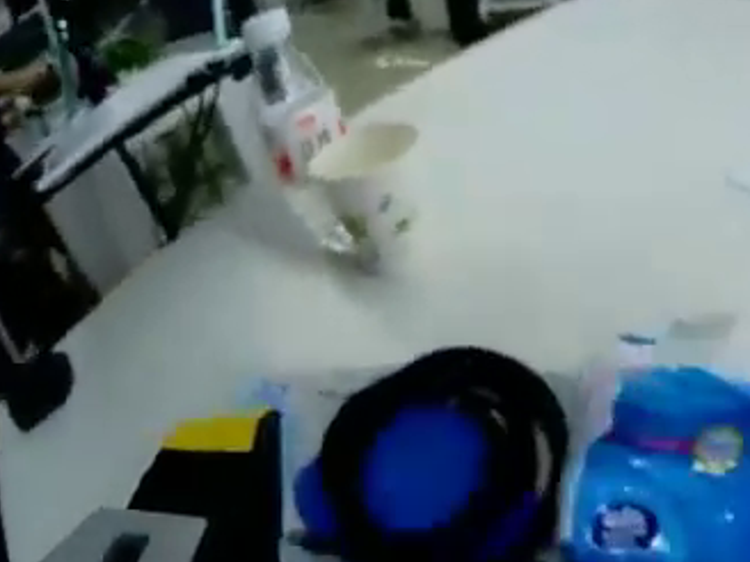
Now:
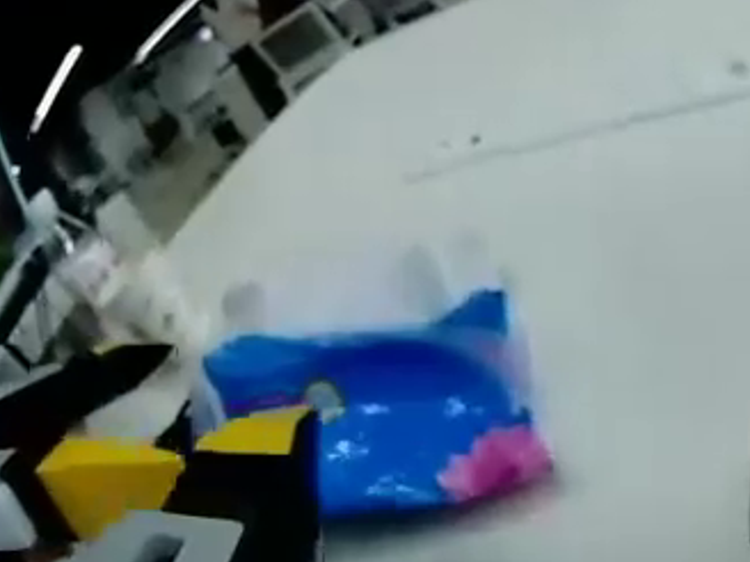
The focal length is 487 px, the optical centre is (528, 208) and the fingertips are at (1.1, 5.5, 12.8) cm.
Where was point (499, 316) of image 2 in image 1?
out of view
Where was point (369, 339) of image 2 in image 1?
out of view
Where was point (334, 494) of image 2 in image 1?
[731, 556]
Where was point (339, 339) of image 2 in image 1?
out of view
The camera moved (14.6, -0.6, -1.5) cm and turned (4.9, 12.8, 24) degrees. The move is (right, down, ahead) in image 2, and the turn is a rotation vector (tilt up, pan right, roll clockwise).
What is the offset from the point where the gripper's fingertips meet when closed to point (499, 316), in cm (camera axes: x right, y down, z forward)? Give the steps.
Match in image 1: out of view, so can't triangulate
Depth ≈ 16.5 cm
Right of the camera = (x - centre x) · depth / focal length = (499 - 528) · 16.5 / 487 = -1.0 cm
Down from the camera = (y - centre y) · depth / focal length = (316 - 208) · 16.5 / 487 = 3.7 cm
From the fingertips = (right, down, depth) - fingertips = (-1.0, 3.7, 16.5) - (1.1, 5.5, 12.8) = (-2.1, -1.8, 3.7) cm
Would closing now pinch that exact spot? no
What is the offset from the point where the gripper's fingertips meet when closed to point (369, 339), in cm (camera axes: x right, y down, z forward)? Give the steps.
Match in image 1: out of view, so can't triangulate
Depth ≈ 17.3 cm
Right of the camera ≈ -6.1 cm
Down from the camera ≈ 5.0 cm
From the fingertips = (right, down, depth) - fingertips = (-6.1, 5.0, 17.3) - (1.1, 5.5, 12.8) = (-7.2, -0.5, 4.5) cm
Would closing now pinch that exact spot? no
